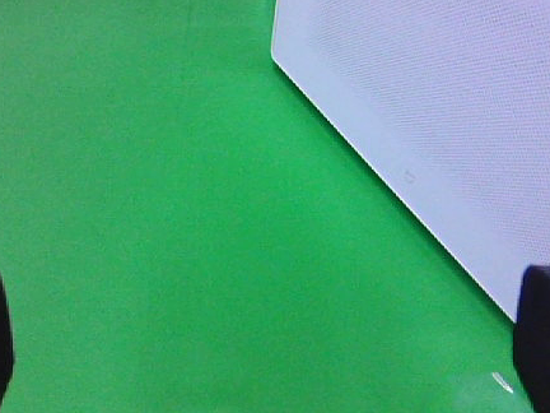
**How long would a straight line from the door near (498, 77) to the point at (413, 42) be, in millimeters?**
64 mm.

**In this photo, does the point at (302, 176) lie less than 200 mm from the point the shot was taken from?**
No.

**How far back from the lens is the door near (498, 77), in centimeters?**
33.0 cm.

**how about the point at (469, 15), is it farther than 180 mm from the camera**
Yes.

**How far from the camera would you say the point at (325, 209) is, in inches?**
17.8 in.

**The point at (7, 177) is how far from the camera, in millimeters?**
451 mm.

